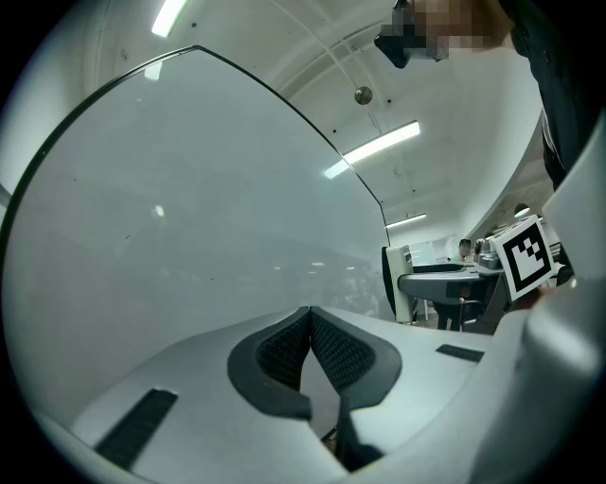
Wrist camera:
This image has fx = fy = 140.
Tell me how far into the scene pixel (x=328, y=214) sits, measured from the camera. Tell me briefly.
Its depth is about 36.4 cm.
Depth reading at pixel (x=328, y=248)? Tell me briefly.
It's about 32.6 cm away.
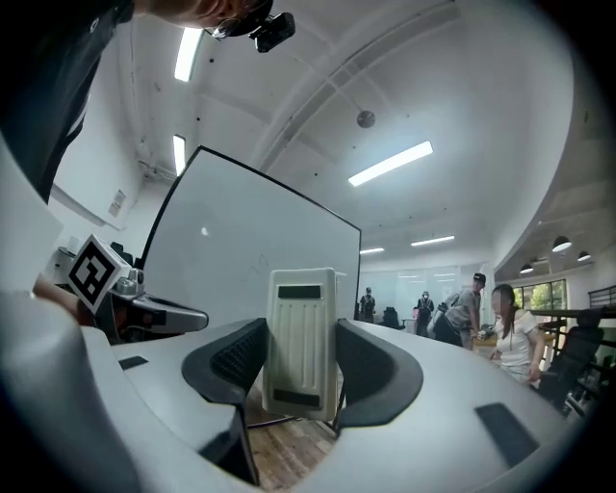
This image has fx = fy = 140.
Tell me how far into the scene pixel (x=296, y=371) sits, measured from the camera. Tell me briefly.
Its depth is about 8.0 cm.
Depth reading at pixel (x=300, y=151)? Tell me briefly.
It's about 257.0 cm away.
